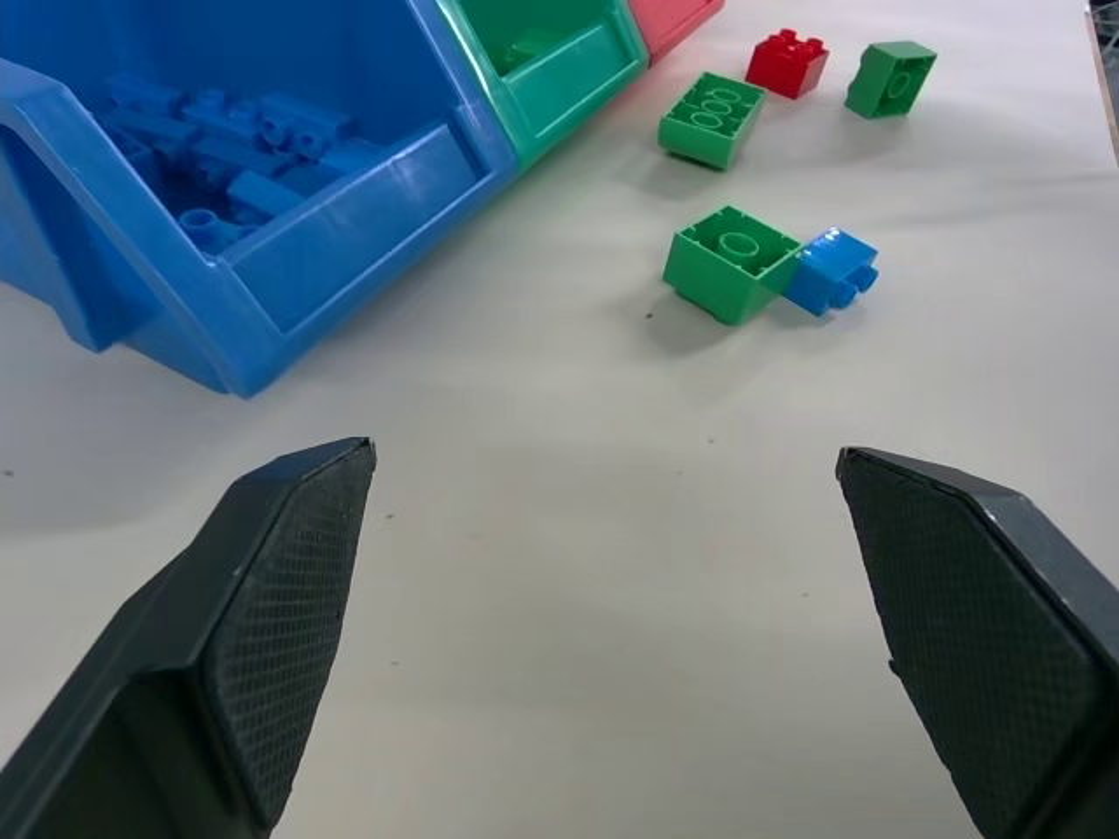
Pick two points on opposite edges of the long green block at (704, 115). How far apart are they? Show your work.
Physical size ≈ 3.5 cm
Endpoints: (675, 106), (750, 131)
Size in the image = √((750 − 675)² + (131 − 106)²) = 79 px
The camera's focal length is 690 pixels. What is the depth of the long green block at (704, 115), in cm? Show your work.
Distance = focal length × physical size / size in the image = 690 × 3.5 / 79 = 30.6 cm
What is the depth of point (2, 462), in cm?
17.1
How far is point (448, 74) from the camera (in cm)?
20.9
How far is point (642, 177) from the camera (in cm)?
28.9
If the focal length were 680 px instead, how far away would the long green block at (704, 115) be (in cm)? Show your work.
Distance = focal length × physical size / size in the image = 680 × 3.5 / 79 = 30.1 cm
